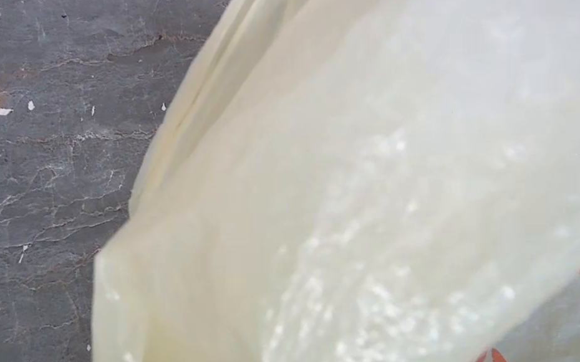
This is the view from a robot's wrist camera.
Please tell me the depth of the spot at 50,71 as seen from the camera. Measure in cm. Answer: 21.6 cm
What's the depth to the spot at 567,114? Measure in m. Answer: 0.055 m
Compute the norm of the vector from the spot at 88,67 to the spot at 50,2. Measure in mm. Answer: 49 mm
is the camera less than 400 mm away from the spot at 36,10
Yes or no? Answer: Yes
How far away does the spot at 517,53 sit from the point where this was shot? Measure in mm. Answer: 55 mm
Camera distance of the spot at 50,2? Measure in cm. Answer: 23.2 cm
